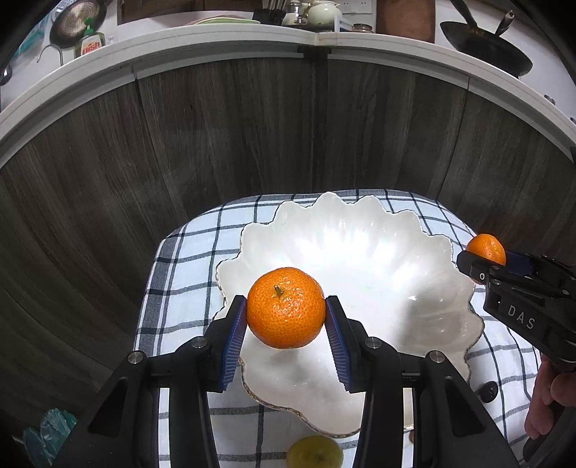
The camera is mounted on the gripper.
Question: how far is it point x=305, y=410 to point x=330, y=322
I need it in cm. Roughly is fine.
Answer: 10 centimeters.

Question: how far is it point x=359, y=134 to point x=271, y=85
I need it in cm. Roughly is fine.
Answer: 25 centimeters.

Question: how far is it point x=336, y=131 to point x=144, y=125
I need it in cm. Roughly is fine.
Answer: 47 centimeters.

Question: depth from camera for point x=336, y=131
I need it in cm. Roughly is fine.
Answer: 53 centimeters.

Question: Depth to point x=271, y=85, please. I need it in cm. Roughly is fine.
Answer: 40 centimeters.

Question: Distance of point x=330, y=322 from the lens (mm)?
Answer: 97 millimeters.

